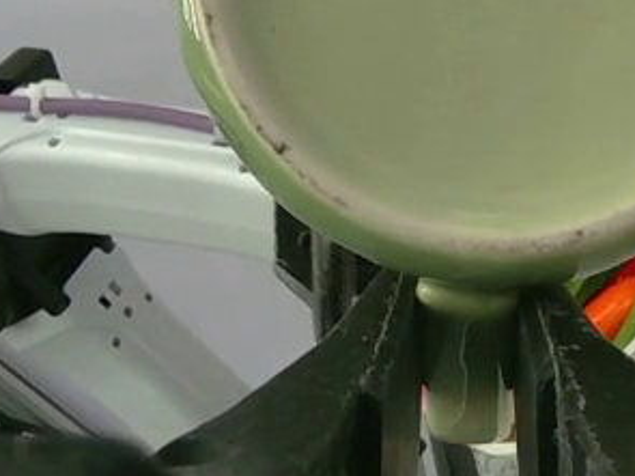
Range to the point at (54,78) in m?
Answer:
0.49 m.
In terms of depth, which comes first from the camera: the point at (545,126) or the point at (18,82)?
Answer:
The point at (545,126).
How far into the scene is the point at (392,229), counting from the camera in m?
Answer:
0.11 m.
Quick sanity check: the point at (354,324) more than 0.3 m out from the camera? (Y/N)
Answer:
N.
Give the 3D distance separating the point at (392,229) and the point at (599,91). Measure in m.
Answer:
0.03 m.
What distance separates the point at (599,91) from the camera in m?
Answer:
0.10 m.
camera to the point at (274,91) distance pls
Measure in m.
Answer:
0.11 m.
